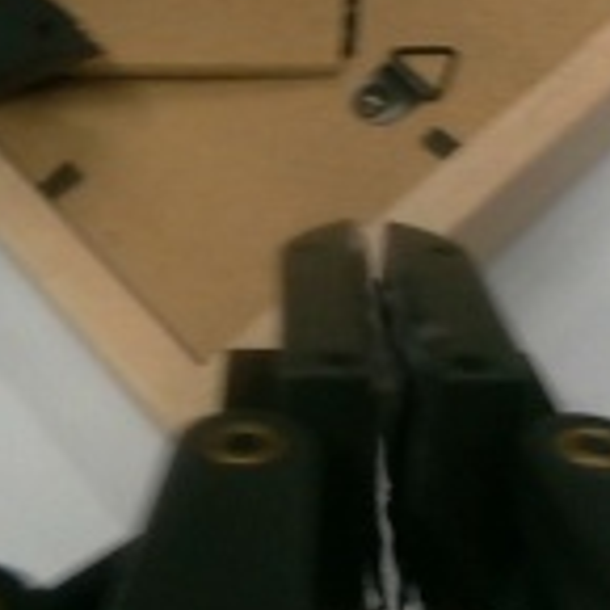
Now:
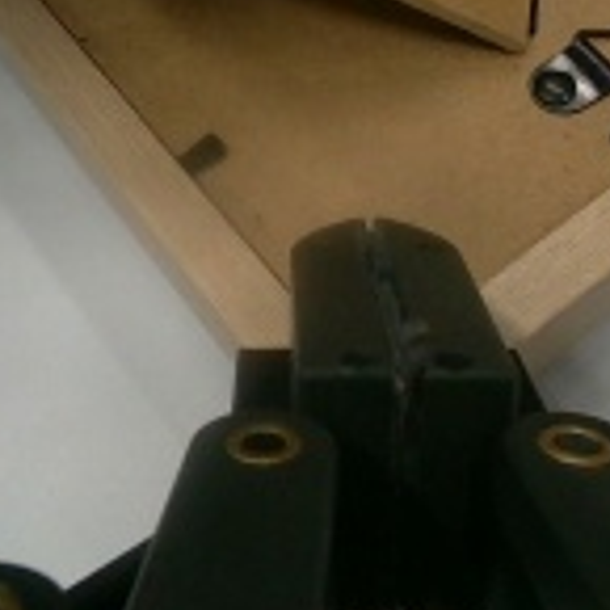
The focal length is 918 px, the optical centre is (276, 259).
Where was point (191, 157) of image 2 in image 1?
[49, 184]
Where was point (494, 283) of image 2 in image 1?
hidden
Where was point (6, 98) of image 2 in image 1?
out of view
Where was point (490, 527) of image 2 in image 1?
on the gripper
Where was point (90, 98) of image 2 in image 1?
out of view
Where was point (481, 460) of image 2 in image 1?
on the gripper
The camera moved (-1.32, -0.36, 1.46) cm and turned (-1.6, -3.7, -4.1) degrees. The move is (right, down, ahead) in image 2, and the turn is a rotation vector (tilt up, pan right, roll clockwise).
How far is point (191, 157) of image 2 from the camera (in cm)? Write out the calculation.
In image 1: (49, 184)
Lens distortion: small
Without the rotation = (49, 184) rotated by (1.6, 3.7, 4.1) degrees = (117, 146)
Parallax in x = 117 - 191 = -74 px
Pixels from centre = 117 - 276 = -159 px
Depth = (focal length * move right - pixels from centre * move ahead) / parallax = (918 * (-1.32) - (-159) * 1.46) / (-74) = (-1211.76 - (-232.14)) / (-74) = -979.62 / (-74) = 13.2 cm
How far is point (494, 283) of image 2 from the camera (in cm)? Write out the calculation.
In image 1: hidden, so can't triangulate
Estimated depth: about 11.6 cm
